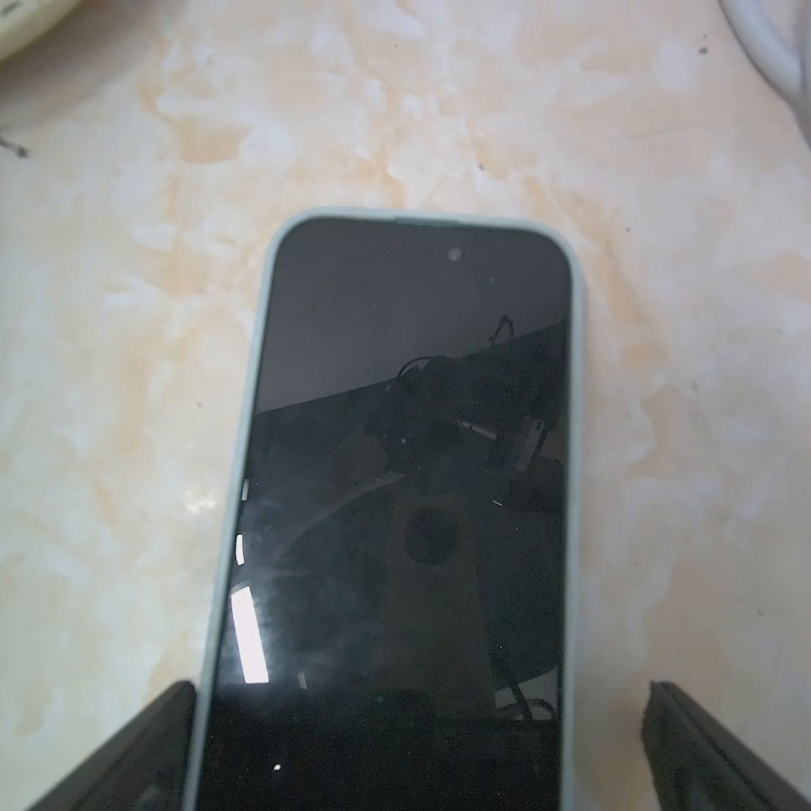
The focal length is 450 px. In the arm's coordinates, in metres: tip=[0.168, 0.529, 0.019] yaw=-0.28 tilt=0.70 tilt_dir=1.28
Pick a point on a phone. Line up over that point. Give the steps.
Phone: at (386, 685)
Going straight down, the gripper lands at: (430, 688)
Gap right in the image ≈ -0.009 m
Gap up in the image ≈ 0.002 m
Image right, in the arm's axes = (cos(yaw), sin(yaw)) = (cos(-0.28), sin(-0.28)) = (0.961, -0.276)
Image up, in the arm's axes = (-sin(yaw), cos(yaw)) = (0.276, 0.961)
Move = gap right × image right + gap up × image up = -0.009 × (0.961, -0.276) + 0.002 × (0.276, 0.961) = (-0.008, 0.004) m
Goal = tip + move = (0.168, 0.529) + (-0.008, 0.004) = (0.160, 0.533) m
Length of the move = √((-0.008)² + 0.004²) = 0.009 m
Lined up to begin with (within 0.02 m)? 0.009 < 0.02, so yes
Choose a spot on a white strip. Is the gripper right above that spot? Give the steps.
White strip: at (242, 601)
Going straight down, the gripper lands at: (430, 688)
Gap right in the image ≈ -0.039 m
Gap up in the image ≈ 0.016 m
Image right, in the arm's axes = (cos(yaw), sin(yaw)) = (cos(-0.28), sin(-0.28)) = (0.961, -0.276)
Image up, in the arm's axes = (-sin(yaw), cos(yaw)) = (0.276, 0.961)
Move = gap right × image right + gap up × image up = -0.039 × (0.961, -0.276) + 0.016 × (0.276, 0.961) = (-0.033, 0.026) m
Goal = tip + move = (0.168, 0.529) + (-0.033, 0.026) = (0.135, 0.555) m
Length of the move = √((-0.033)² + 0.026²) = 0.042 m
Lined up (within 0.02 m)? 0.042 ≥ 0.02, so no
